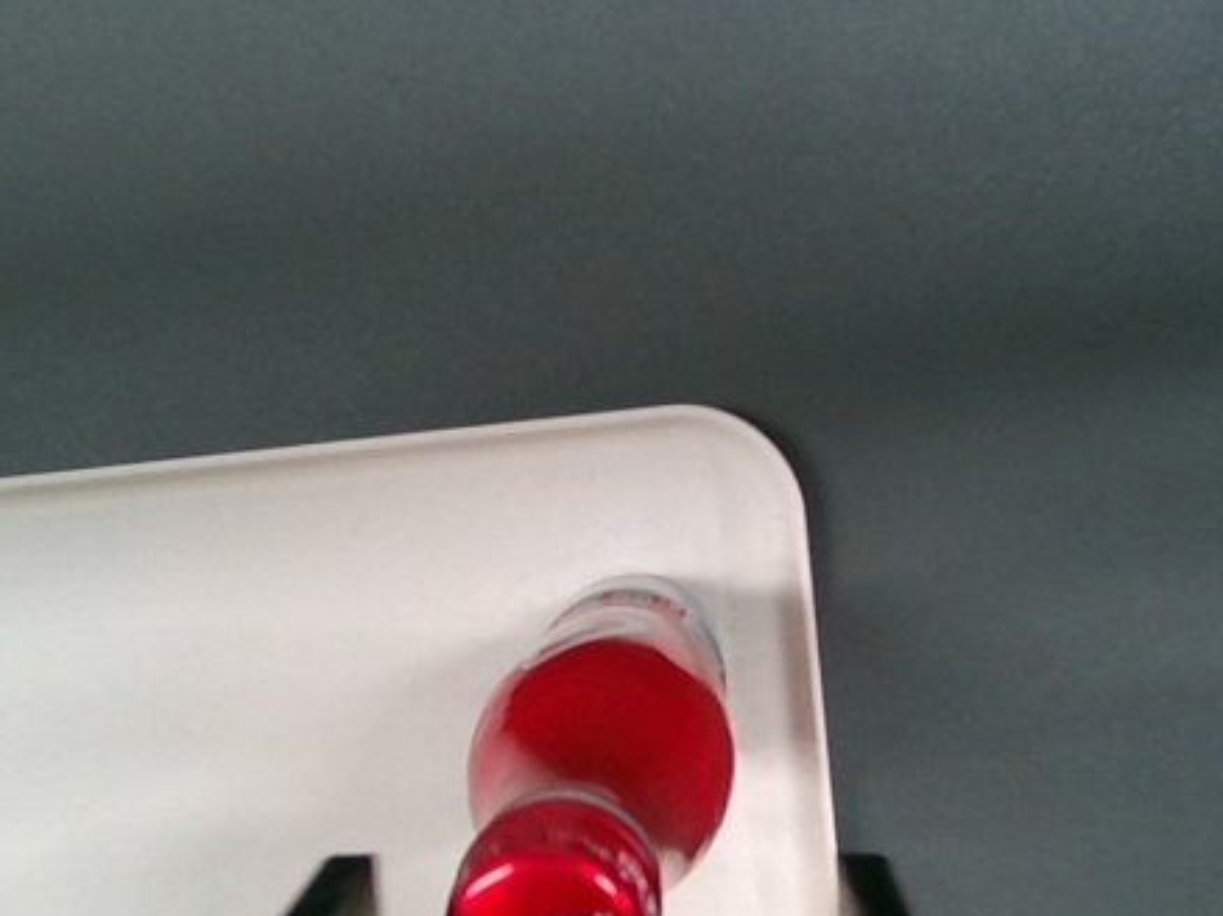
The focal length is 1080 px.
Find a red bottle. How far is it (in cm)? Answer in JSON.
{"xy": [545, 861], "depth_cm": 13.4}
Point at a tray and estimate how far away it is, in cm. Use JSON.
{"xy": [79, 710], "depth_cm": 31.5}
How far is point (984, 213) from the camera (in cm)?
30.6
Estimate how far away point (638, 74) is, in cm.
30.4
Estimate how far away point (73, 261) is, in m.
0.308
